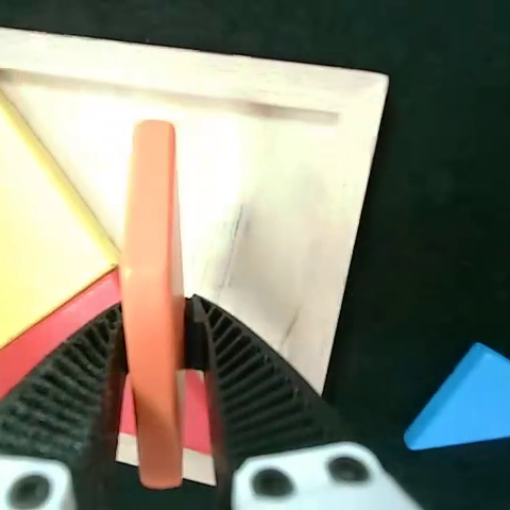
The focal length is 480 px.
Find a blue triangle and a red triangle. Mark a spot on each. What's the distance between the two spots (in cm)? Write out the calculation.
Blue triangle: at (481, 398), depth ≈ 13.2 cm
Red triangle: at (32, 347), depth ≈ 15.4 cm
Gap across the image ≈ 13.0 cm
Depth gap = 15.4 - 13.2 = 2.2 cm
Straight-line distance = √(gap across the image² + depth gap²) = √(13.0² + 2.2²) = 13.2 cm
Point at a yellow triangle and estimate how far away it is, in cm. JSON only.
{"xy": [20, 256], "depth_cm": 14.8}
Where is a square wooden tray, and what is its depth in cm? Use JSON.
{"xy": [158, 63], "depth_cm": 13.3}
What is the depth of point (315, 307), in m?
0.14
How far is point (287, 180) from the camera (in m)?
0.13
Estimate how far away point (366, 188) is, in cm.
13.1
